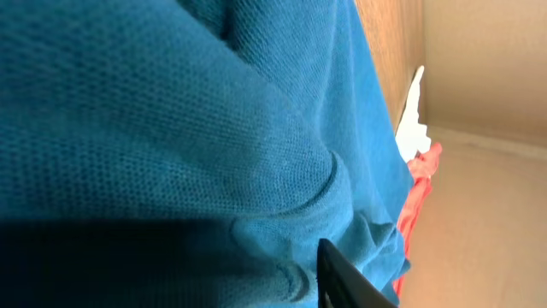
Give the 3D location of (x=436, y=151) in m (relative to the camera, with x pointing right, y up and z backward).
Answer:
(0.313, 0.007, -0.532)

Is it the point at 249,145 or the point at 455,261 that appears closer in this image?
the point at 249,145

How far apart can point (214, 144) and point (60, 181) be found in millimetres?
37

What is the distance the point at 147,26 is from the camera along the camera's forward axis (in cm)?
6.2

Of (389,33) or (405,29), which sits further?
(405,29)

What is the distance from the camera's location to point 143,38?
0.062 m

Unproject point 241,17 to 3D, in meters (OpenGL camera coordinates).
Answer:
(-0.011, 0.048, -0.097)

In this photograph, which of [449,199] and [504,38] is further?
[449,199]

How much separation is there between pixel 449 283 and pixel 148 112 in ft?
2.551

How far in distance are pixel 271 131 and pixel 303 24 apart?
5.2 centimetres

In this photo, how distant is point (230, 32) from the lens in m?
0.098

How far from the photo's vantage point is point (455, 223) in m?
0.663

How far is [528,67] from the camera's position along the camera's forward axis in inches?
17.64

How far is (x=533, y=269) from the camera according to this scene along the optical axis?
1.865 feet

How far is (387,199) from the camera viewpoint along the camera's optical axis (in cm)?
32.1

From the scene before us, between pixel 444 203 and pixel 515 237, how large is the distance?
14.9 centimetres

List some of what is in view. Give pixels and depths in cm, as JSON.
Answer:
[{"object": "shirt", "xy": [172, 128], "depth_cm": 7.2}, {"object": "white cloth", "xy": [412, 121], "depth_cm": 47.1}]

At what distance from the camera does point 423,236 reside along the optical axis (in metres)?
0.691
